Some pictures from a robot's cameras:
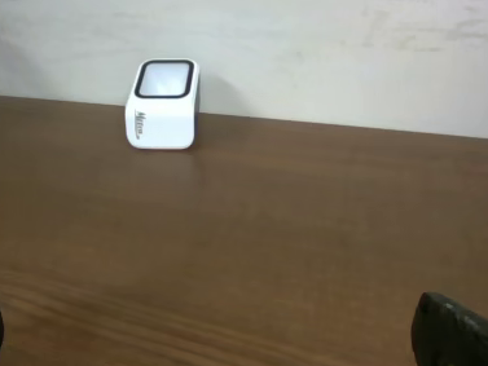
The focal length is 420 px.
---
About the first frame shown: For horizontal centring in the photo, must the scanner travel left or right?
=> right
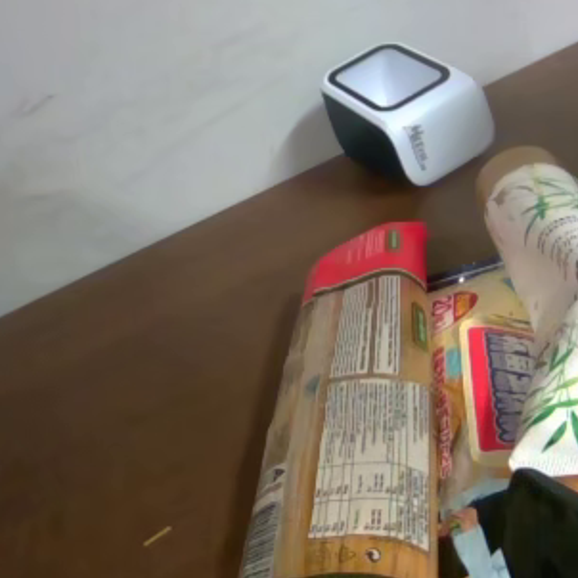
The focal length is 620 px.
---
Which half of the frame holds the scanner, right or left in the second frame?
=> right
